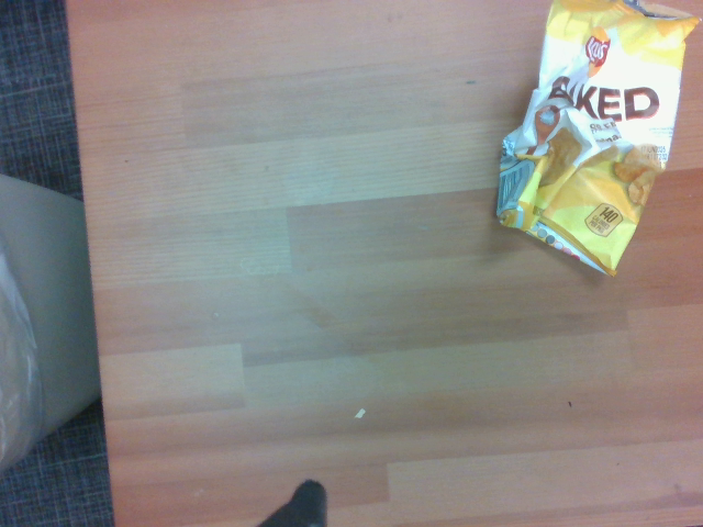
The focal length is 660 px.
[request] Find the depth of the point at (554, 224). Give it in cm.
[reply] 41.6 cm
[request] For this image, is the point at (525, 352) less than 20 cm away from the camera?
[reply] No
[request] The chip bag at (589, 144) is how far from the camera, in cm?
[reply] 38.4 cm
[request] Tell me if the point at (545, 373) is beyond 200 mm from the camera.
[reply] Yes
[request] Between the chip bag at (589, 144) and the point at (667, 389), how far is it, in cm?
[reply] 16.9 cm
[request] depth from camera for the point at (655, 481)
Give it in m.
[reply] 0.429 m
